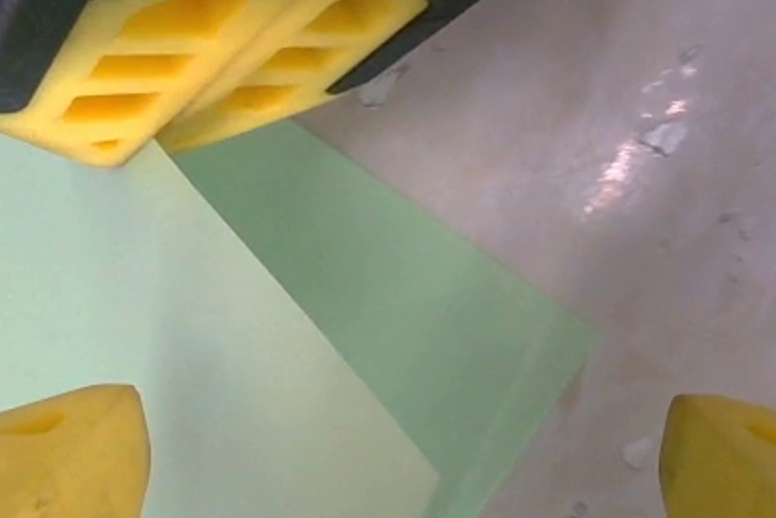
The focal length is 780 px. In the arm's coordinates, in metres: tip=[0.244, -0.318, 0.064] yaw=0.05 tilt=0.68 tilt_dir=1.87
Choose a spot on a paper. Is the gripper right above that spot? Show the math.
Paper: pixel (461, 348)
Where the gripper would land: (459, 387)
Error right in the image: about 0.000 m
Error up in the image: about 0.007 m
Image right, in the arm's axes = (cos(yaw), sin(yaw)) = (cos(0.05), sin(0.05)) = (0.999, 0.050)
Image up, in the arm's axes = (-sin(yaw), cos(yaw)) = (-0.050, 0.999)
Move = error right * image right + error up * image up = 0.000 * (0.999, 0.050) + 0.007 * (-0.050, 0.999) = (0.000, 0.007) m
Goal = tip + move = (0.244, -0.318) + (0.000, 0.007) = (0.244, -0.311) m
Length of the move = sqrt(0.000^2 + 0.007^2) = 0.007 m
Lined up (within 0.02 m)? 0.007 < 0.02, so yes
